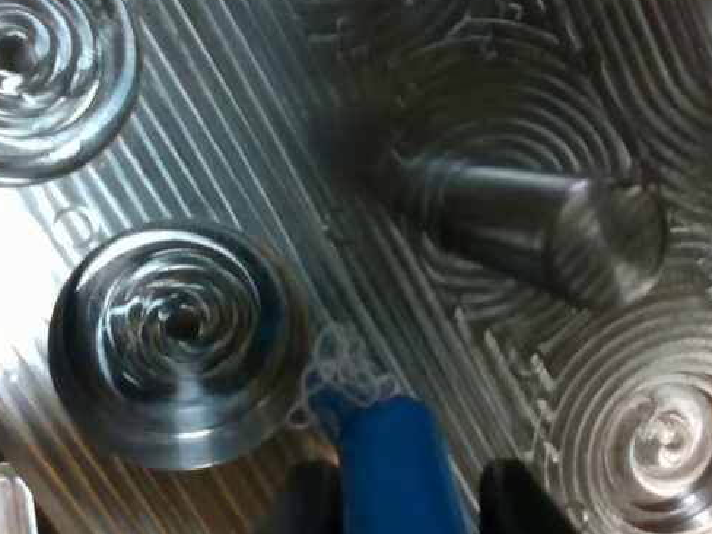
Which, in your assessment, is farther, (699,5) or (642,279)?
(699,5)

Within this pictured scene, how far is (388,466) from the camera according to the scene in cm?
11.9

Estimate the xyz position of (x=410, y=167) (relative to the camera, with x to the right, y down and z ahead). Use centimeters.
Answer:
(0.9, -1.6, 14.5)

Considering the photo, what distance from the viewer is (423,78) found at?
0.469ft

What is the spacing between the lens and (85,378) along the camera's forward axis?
0.462ft

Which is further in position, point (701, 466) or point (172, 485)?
point (701, 466)

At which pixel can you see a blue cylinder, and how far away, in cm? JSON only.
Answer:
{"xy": [391, 493], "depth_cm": 11.1}

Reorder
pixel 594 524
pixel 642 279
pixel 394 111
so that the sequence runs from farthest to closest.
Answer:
pixel 594 524 → pixel 394 111 → pixel 642 279

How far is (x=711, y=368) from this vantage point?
0.163m

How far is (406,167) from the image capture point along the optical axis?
14.5 cm

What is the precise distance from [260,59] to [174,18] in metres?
0.014

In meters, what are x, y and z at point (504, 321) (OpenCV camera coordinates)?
(0.026, 0.009, 0.153)

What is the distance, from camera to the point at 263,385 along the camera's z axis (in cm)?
14.7

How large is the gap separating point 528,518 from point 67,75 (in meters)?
0.091

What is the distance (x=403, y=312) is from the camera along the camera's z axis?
149mm

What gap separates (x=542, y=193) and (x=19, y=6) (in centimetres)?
8.0

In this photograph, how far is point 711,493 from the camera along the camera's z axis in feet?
0.553
